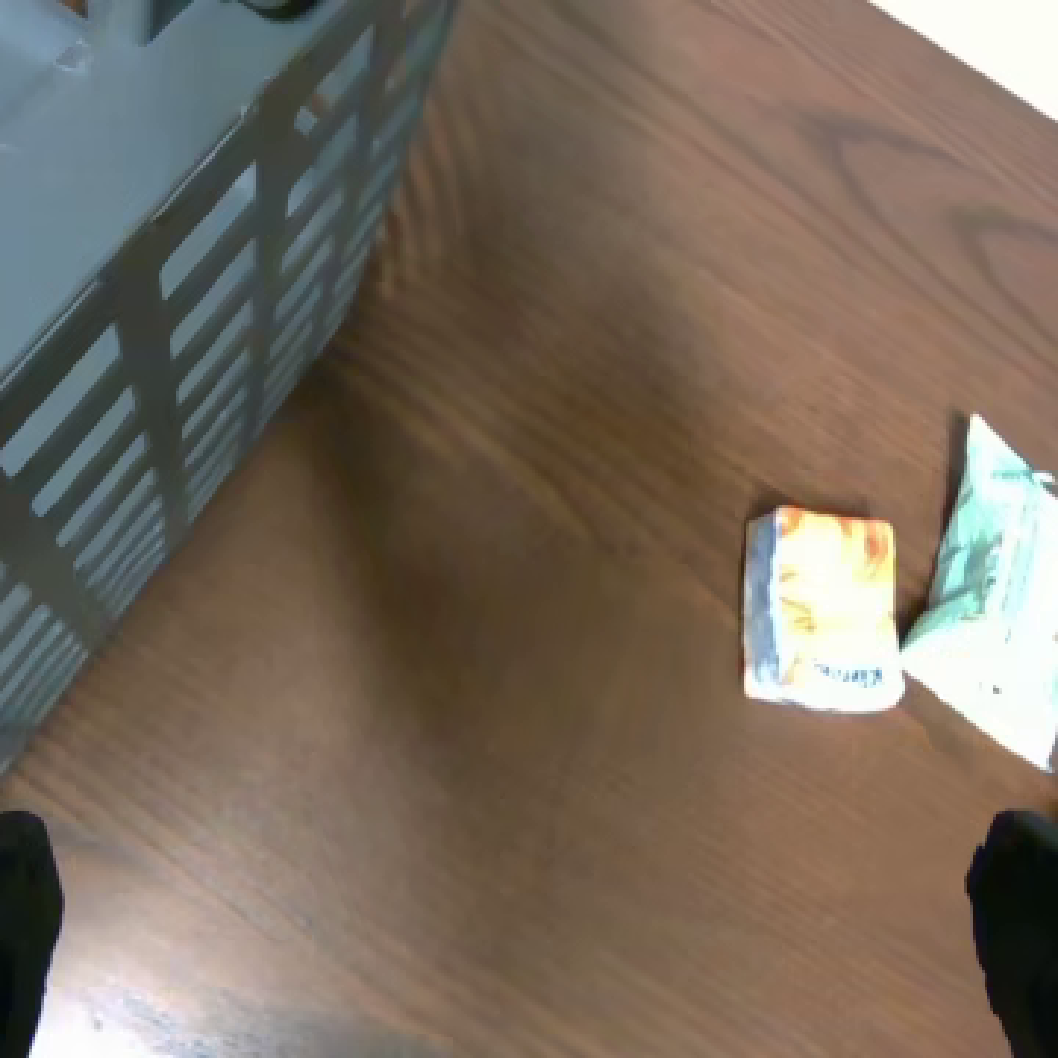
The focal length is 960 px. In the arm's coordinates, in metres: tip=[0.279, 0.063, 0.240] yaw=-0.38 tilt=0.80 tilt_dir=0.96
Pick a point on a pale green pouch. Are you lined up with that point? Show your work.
Pale green pouch: at (991, 645)
Where the gripper would land if lowered straight down: (327, 851)
Offset right in the picture ≈ 0.243 m
Offset up in the picture ≈ 0.077 m
Picture right, in the arm's axes = (cos(yaw), sin(yaw)) = (cos(-0.38), sin(-0.38)) = (0.929, -0.371)
Picture up, in the arm's axes = (-sin(yaw), cos(yaw)) = (0.371, 0.929)
Move = offset right × picture right + offset up × picture up = 0.243 × (0.929, -0.371) + 0.077 × (0.371, 0.929) = (0.254, -0.019) m
New position = tip + move = (0.279, 0.063) + (0.254, -0.019) = (0.533, 0.044) m
Length of the move = √(0.254² + (-0.019)²) = 0.255 m
Lined up (within 0.02 m)? 0.255 ≥ 0.02, so no
